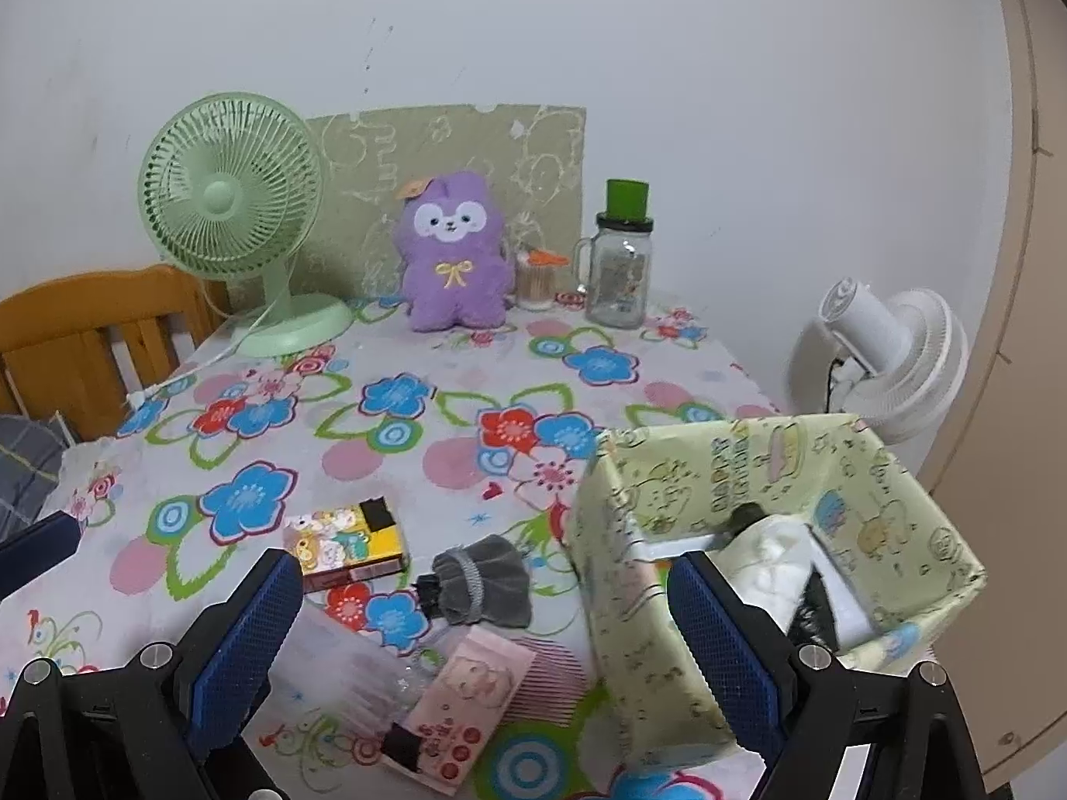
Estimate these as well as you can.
Operator: Turn the picture a quarter turn counterclockwise: would the grey drawstring pouch at column 477, row 583 be above or below the white fan at column 873, row 384?
Robot: below
Operator: Someone named the side of the grey drawstring pouch at column 477, row 583 that the white fan at column 873, row 384 is on and got it wrong. Which side did they name, right or left?
Robot: left
Operator: Compared with the grey drawstring pouch at column 477, row 583, does the white fan at column 873, row 384 need the focus ring turned more toward infinity?
Robot: yes
